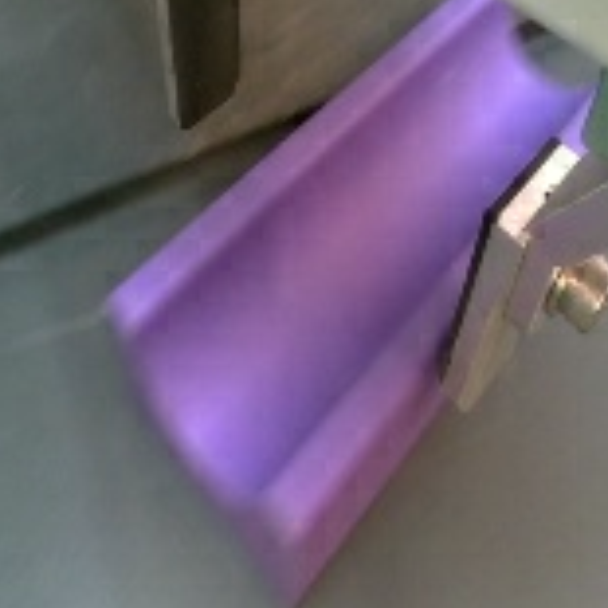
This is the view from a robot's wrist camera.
Input: Say the depth of pixel (x=433, y=143).
[1] 834 millimeters [2] 182 millimeters [3] 389 millimeters
Output: [2] 182 millimeters
Input: Which is further off, pixel (x=292, y=598) or pixel (x=88, y=123)?
[1] pixel (x=88, y=123) [2] pixel (x=292, y=598)
Output: [1] pixel (x=88, y=123)
Input: nearer the camera? pixel (x=119, y=602) or pixel (x=33, y=398)
[1] pixel (x=119, y=602) [2] pixel (x=33, y=398)
Output: [1] pixel (x=119, y=602)
Input: What distance is pixel (x=476, y=441) from the camera at?
[1] 161 millimeters [2] 75 millimeters
Output: [1] 161 millimeters
Input: At what distance from the camera does pixel (x=264, y=178) appear?
[1] 152 millimeters [2] 33 millimeters [3] 71 millimeters
Output: [1] 152 millimeters
